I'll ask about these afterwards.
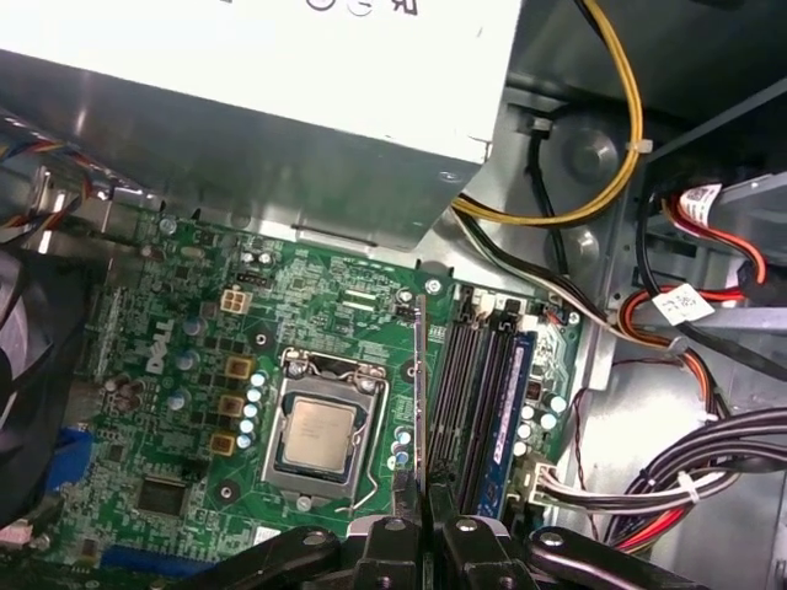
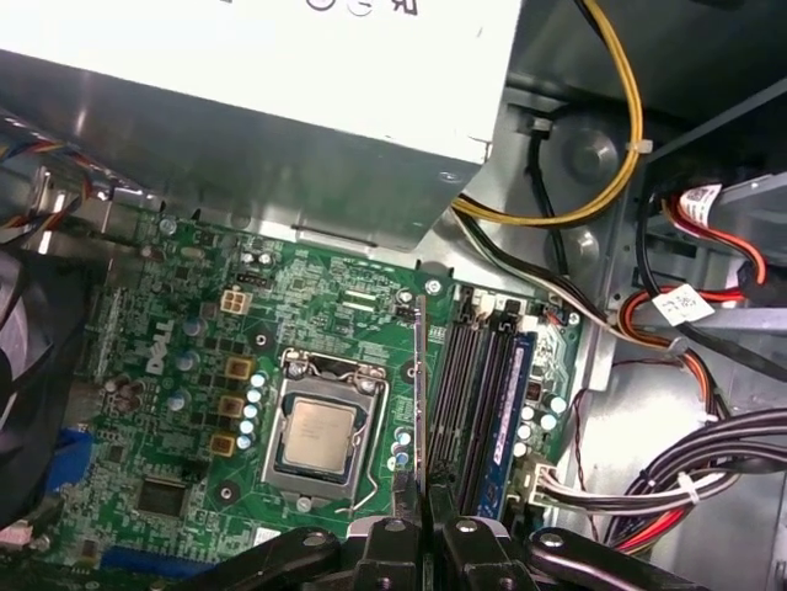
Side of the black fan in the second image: left.
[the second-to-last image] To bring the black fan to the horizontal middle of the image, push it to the right.
